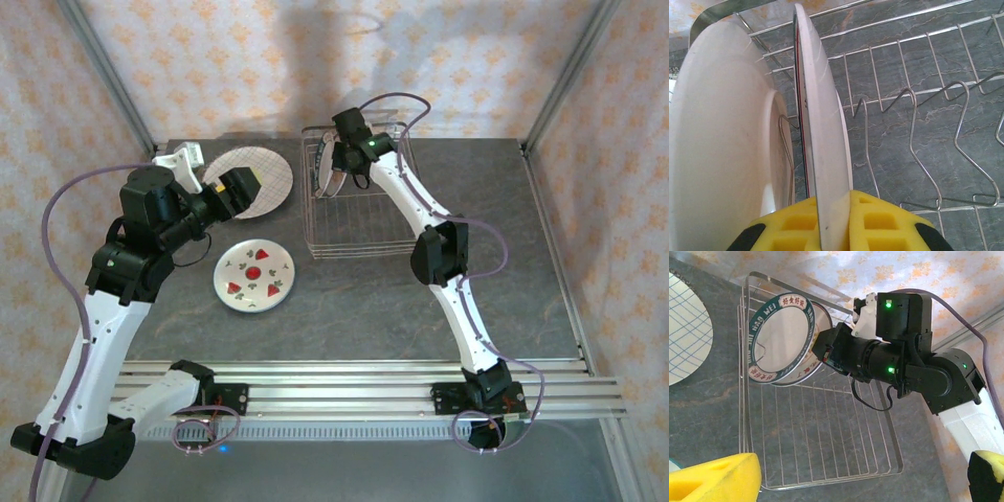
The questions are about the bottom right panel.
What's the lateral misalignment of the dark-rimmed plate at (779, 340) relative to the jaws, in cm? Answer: Probably 15 cm left.
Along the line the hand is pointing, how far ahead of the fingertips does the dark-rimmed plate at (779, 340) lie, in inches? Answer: 15 in forward.
